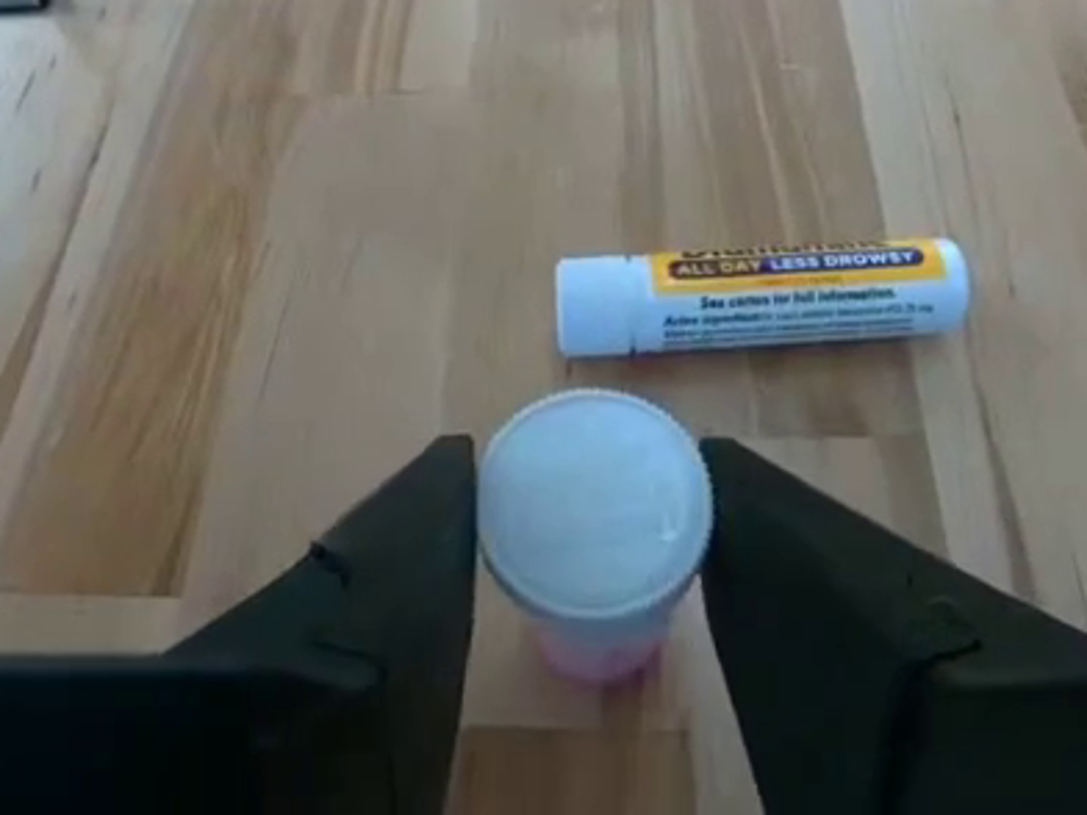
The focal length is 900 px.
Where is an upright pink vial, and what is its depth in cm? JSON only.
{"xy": [589, 539], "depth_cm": 9.4}
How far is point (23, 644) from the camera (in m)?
0.16
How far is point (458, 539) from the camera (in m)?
0.08
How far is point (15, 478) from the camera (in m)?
0.17
